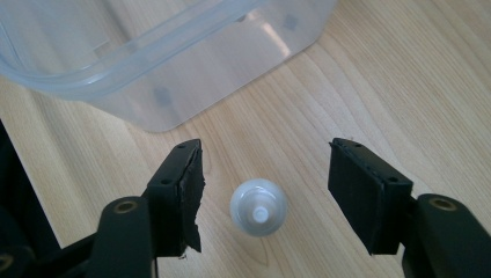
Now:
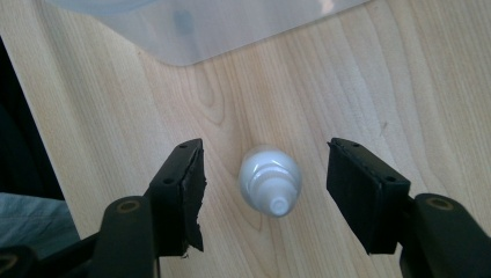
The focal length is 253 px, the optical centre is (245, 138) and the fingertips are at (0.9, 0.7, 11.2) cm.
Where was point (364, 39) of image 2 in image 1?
[312, 76]
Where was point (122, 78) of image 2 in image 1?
[117, 152]
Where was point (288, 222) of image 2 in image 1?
[292, 249]
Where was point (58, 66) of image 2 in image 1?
[61, 155]
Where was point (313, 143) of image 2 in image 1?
[294, 170]
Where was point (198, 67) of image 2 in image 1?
[181, 129]
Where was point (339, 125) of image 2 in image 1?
[313, 149]
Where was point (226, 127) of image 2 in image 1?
[215, 174]
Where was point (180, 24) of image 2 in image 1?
[159, 98]
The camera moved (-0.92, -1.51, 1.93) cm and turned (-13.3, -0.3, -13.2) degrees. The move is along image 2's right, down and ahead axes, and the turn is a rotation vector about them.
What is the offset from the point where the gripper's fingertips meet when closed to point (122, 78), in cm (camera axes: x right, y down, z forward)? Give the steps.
Match in image 1: (117, 152)
Lens distortion: small
With the camera's turn undone = (117, 152) rotated by (13.3, 0.3, 13.2) degrees = (122, 63)
Disparity in y = 63 − 78 = -15 px
Pixels from centre = 63 − 138 = -75 px
Depth = (focal length × move down − pixels from centre × move ahead) / disparity = (253 × (-1.51) − (-75) × 1.93) / (-15) = (-382.03 − (-144.75)) / (-15) = -237.28 / (-15) = 15.8 cm
Right of the camera = (x − centre x) × depth / focal length = (122 − 245) × 15.8 / 253 = -7.7 cm
Down from the camera = (y − centre y) × depth / focal length = (78 − 138) × 15.8 / 253 = -3.7 cm
Offset = (right, down, depth) − fingertips = (-7.7, -3.7, 15.8) − (0.9, 0.7, 11.2) = (-8.6, -4.4, 4.6) cm
If I closed now, would that point be between the fingertips? no
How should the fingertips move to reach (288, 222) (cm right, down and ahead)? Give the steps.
Match in image 1: (292, 249)
Lens distortion: small
With the camera's turn undone = (292, 249) rotated by (13.3, 0.3, 13.2) degrees = (272, 192)
Disparity in y = 192 − 222 = -30 px
Pixels from centre = 192 − 138 = 54 px
Depth = (focal length × move down − pixels from centre × move ahead) / disparity = (253 × (-1.51) − 54 × 1.93) / (-30) = (-382.03 − 104.22) / (-30) = -486.25 / (-30) = 16.2 cm
Right of the camera = (x − centre x) × depth / focal length = (288 − 245) × 16.2 / 253 = 2.8 cm
Down from the camera = (y − centre y) × depth / focal length = (222 − 138) × 16.2 / 253 = 5.4 cm
Offset = (right, down, depth) − fingertips = (2.8, 5.4, 16.2) − (0.9, 0.7, 11.2) = (1.9, 4.7, 5.0) cm
If I closed now, would that point be between the fingertips? no
